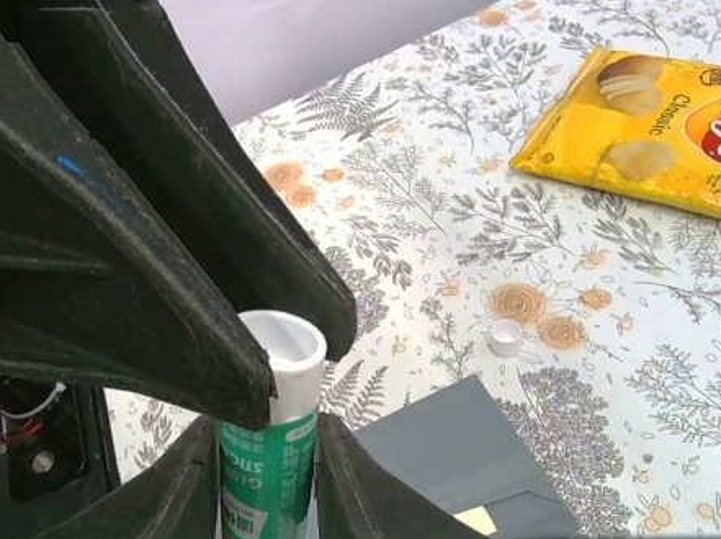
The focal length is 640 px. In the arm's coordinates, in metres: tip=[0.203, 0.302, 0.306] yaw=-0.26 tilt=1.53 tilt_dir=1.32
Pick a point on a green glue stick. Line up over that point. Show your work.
Green glue stick: pixel (264, 464)
Spot straight below the gripper: (267, 427)
Offset right in the image ≈ 0.005 m
Offset up in the image ≈ -0.018 m
Image right, in the arm's axes = (cos(yaw), sin(yaw)) = (cos(-0.26), sin(-0.26)) = (0.966, -0.257)
Image up, in the arm's axes = (-sin(yaw), cos(yaw)) = (0.257, 0.966)
Move = offset right × image right + offset up × image up = 0.005 × (0.966, -0.257) + (-0.018) × (0.257, 0.966) = (0.000, -0.019) m
New position = tip + move = (0.203, 0.302) + (0.000, -0.019) = (0.203, 0.283) m
Length of the move = √(0.000² + (-0.019)²) = 0.019 m
Lined up already (within 0.02 m)? 0.019 < 0.02, so yes
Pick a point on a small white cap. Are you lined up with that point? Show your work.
Small white cap: pixel (507, 334)
Spot straight below the gripper: (267, 427)
Offset right in the image ≈ 0.095 m
Offset up in the image ≈ 0.212 m
Image right, in the arm's axes = (cos(yaw), sin(yaw)) = (cos(-0.26), sin(-0.26)) = (0.966, -0.257)
Image up, in the arm's axes = (-sin(yaw), cos(yaw)) = (0.257, 0.966)
Move = offset right × image right + offset up × image up = 0.095 × (0.966, -0.257) + 0.212 × (0.257, 0.966) = (0.146, 0.180) m
New position = tip + move = (0.203, 0.302) + (0.146, 0.180) = (0.349, 0.482) m
Length of the move = √(0.146² + 0.180²) = 0.232 m
Lined up (within 0.02 m)? 0.232 ≥ 0.02, so no
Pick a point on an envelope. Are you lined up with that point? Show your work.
Envelope: pixel (453, 445)
Spot straight below the gripper: (267, 427)
Offset right in the image ≈ 0.043 m
Offset up in the image ≈ 0.139 m, ignoring height (the point only appears below the landing spot because of the viewpoint)
Image right, in the arm's axes = (cos(yaw), sin(yaw)) = (cos(-0.26), sin(-0.26)) = (0.966, -0.257)
Image up, in the arm's axes = (-sin(yaw), cos(yaw)) = (0.257, 0.966)
Move = offset right × image right + offset up × image up = 0.043 × (0.966, -0.257) + 0.139 × (0.257, 0.966) = (0.077, 0.123) m
New position = tip + move = (0.203, 0.302) + (0.077, 0.123) = (0.280, 0.425) m
Length of the move = √(0.077² + 0.123²) = 0.145 m
Lined up (within 0.02 m)? 0.145 ≥ 0.02, so no
